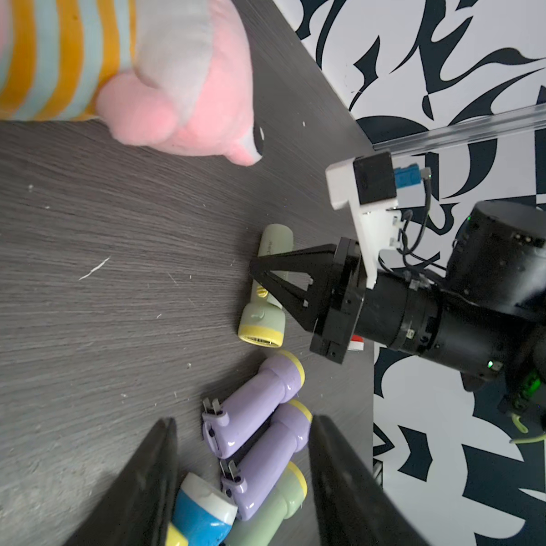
gripper approach distance the lone pale green flashlight at (x=263, y=316):
18.2 centimeters
fingertip-to-lone pale green flashlight at (x=263, y=316) lateral offset:
right 2.5 centimeters
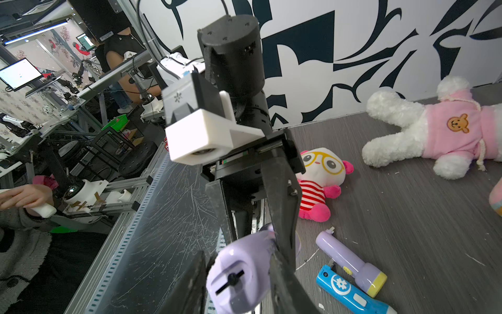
fingertip-to-round black pin at (x=232, y=280) lateral offset:
left 0.6 centimeters
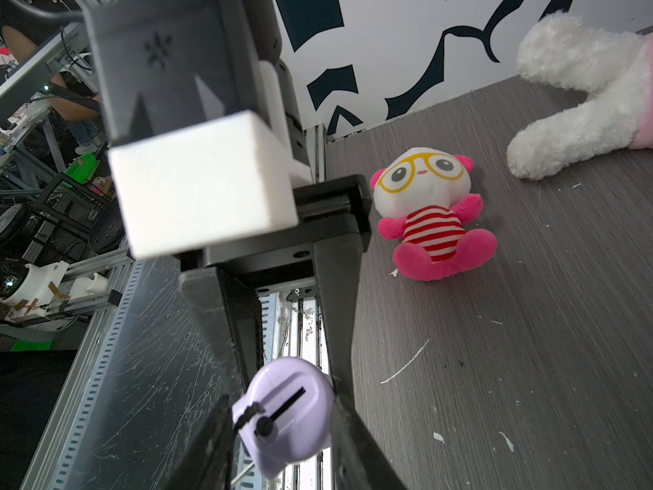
fingertip-to-plug at (x=262, y=425) lateral offset:
left 1.0 centimeters
